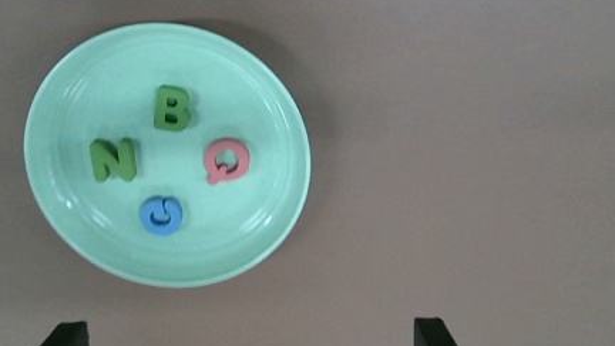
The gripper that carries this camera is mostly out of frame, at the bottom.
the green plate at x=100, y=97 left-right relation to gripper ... left
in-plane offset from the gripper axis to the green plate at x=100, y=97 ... left 12 cm; up 6 cm
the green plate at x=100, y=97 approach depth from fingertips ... 23 cm
